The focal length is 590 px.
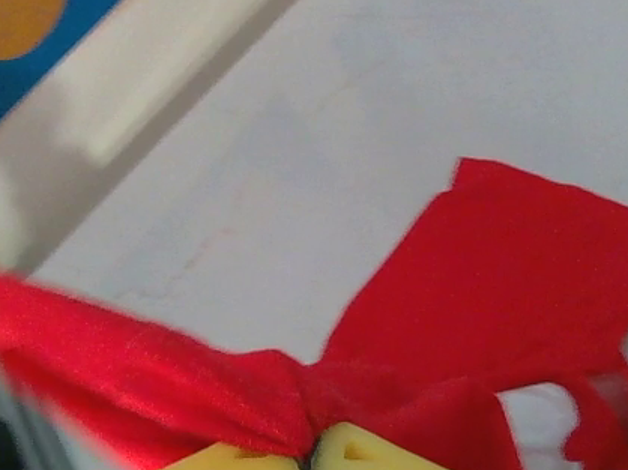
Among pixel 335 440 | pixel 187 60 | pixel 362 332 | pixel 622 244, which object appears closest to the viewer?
pixel 335 440

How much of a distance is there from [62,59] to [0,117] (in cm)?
9.6

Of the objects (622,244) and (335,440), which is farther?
(622,244)

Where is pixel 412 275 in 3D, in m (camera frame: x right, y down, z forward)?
(0.075, 0.031, 0.451)

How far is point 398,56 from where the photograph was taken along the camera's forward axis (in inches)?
23.72

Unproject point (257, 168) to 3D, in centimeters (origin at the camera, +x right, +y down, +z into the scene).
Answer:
(-5.8, -6.8, 60.8)

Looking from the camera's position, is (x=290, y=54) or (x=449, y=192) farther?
(x=290, y=54)

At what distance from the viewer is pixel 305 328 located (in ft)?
1.552

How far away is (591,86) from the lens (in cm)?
47.5

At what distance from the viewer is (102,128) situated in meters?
0.733

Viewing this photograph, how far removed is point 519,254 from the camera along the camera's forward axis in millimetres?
420

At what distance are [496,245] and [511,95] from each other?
15.1cm

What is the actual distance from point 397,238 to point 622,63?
22.6 cm

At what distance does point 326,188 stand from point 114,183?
13.72 inches

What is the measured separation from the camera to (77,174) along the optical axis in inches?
29.07

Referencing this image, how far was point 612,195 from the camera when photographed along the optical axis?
41.5 centimetres

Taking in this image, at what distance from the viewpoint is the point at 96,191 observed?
76.5 cm

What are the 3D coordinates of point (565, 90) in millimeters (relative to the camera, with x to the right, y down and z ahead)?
(205, -117, 483)

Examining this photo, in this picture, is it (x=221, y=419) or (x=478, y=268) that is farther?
(x=478, y=268)

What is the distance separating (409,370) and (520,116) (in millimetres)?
233

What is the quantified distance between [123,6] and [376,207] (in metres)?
0.410

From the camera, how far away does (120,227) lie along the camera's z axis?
0.662 m

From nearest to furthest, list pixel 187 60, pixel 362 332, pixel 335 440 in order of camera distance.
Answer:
pixel 335 440 < pixel 362 332 < pixel 187 60
